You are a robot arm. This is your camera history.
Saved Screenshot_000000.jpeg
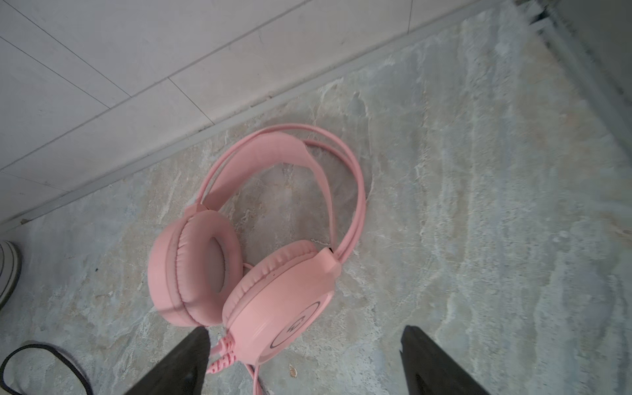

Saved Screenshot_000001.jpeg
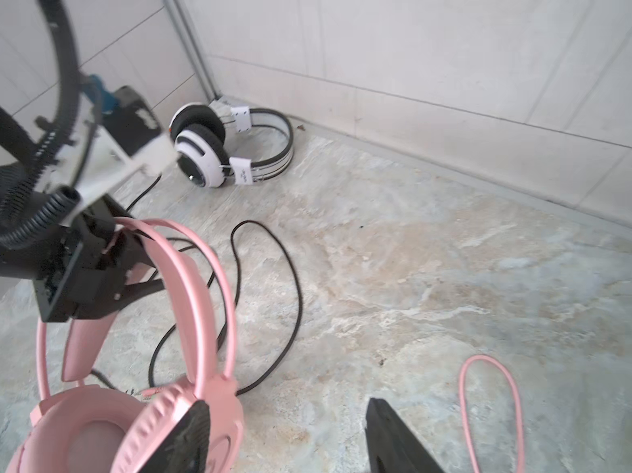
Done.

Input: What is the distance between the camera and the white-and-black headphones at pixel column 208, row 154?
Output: roughly 435 millimetres
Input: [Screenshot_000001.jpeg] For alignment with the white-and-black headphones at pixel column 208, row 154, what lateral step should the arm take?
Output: 122 millimetres left
